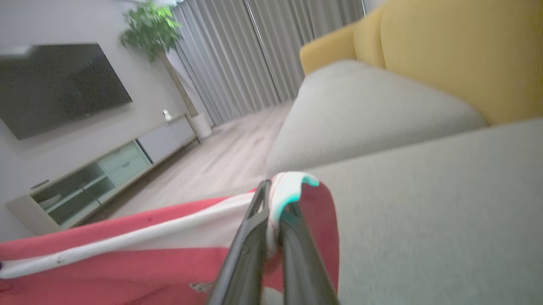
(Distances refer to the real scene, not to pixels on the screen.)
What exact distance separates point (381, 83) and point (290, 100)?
9.466ft

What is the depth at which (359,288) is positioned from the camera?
0.178 meters

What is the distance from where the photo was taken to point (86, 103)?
202.8 centimetres

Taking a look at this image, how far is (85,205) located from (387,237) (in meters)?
2.279

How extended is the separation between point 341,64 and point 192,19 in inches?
110.10

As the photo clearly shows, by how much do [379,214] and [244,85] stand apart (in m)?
3.800

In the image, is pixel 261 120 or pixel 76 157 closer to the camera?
pixel 76 157

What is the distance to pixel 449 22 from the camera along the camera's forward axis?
52.2cm

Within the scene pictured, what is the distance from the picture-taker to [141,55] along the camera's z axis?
2.871 meters

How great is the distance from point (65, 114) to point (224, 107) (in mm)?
2419

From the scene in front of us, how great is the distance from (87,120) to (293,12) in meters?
2.993

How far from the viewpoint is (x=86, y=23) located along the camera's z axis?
7.359ft

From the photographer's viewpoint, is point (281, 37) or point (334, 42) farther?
point (281, 37)

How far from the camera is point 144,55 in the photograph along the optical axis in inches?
114.45

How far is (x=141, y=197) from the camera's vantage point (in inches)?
77.54

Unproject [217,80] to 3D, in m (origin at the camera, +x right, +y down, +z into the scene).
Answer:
(-0.973, -1.595, 3.718)

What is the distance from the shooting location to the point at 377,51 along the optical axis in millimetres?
1358

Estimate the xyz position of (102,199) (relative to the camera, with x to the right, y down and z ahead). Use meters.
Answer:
(-1.487, 0.268, 1.800)

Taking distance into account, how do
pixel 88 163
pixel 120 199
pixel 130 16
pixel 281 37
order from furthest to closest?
pixel 281 37, pixel 130 16, pixel 120 199, pixel 88 163

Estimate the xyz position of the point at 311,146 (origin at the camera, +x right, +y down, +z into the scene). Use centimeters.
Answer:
(10.9, -6.4, 57.9)

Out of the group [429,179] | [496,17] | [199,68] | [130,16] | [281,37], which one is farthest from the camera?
[199,68]

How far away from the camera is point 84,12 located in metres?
2.241

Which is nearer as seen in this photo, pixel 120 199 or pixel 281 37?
pixel 120 199
